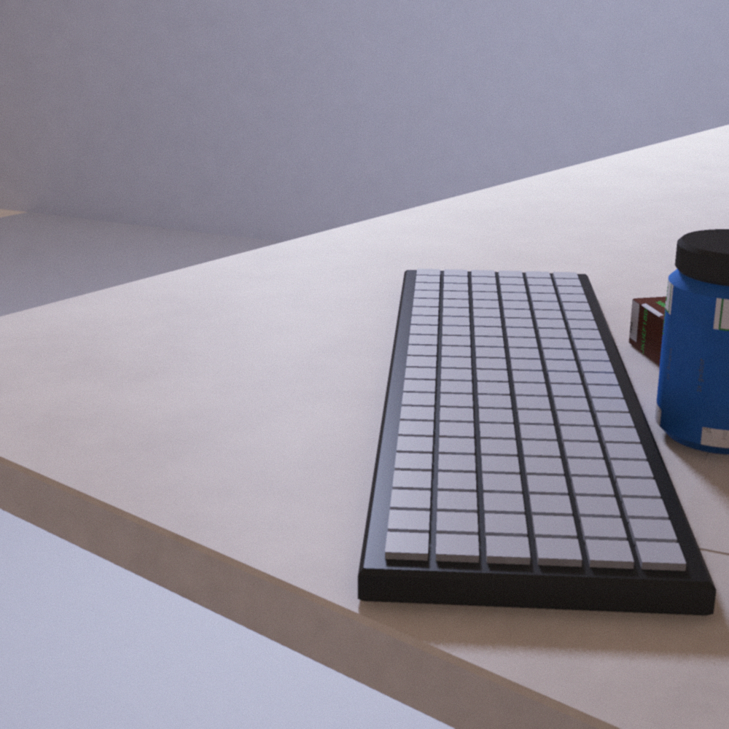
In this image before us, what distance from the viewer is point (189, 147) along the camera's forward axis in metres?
4.929

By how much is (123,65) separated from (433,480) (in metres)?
4.735

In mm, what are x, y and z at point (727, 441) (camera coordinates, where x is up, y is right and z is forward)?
(-37, 172, 561)

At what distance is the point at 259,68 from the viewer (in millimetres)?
4683

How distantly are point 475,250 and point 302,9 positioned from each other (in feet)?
12.497

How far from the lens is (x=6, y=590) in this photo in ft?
7.310

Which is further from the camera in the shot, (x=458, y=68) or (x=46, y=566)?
(x=458, y=68)

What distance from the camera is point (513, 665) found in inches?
15.81

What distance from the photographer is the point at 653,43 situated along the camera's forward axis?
13.226 ft

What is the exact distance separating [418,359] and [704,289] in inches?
6.56

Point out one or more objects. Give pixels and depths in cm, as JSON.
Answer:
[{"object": "keyboard", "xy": [520, 458], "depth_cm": 53.0}]

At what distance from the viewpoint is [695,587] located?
0.427 metres

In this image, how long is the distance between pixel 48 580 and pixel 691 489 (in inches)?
75.68

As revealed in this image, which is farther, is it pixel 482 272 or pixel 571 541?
pixel 482 272

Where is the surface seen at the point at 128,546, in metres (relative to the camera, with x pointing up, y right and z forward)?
(-0.079, -0.102, 0.512)

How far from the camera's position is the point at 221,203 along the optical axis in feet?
16.220

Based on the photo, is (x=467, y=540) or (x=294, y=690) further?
(x=294, y=690)

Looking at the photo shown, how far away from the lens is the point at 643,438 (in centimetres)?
55.3
